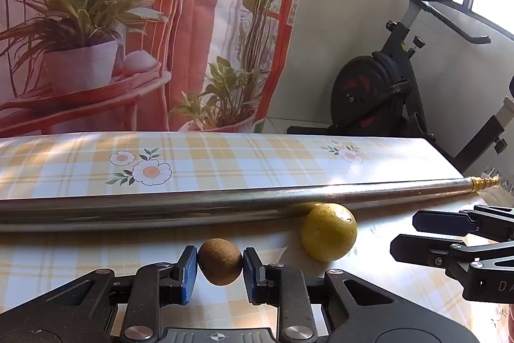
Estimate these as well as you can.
With y measured upward from the image's bottom edge, is the y of the exercise bike at x=375, y=99 greater than the y of the yellow fruit at x=329, y=228?
Answer:
Yes.
Suppose someone insists the exercise bike at x=375, y=99 is not farther from the camera than the small brown fruit at x=220, y=263. Are they right or wrong?
Answer:
Wrong.
Tallying items from right to left across the image, does the small brown fruit at x=220, y=263 get tallied before the exercise bike at x=375, y=99?
Answer:
No.
Would the lens need a longer focus distance for the exercise bike at x=375, y=99 than for the yellow fruit at x=329, y=228?
Answer:
Yes.
If one person said the yellow fruit at x=329, y=228 is left of the small brown fruit at x=220, y=263 and another said the small brown fruit at x=220, y=263 is left of the yellow fruit at x=329, y=228, which claim would be right, the first claim or the second claim?
Answer:
The second claim.
Which of the exercise bike at x=375, y=99 or the yellow fruit at x=329, y=228 leaves more empty space between itself and the top of the image?
Answer:
The yellow fruit.
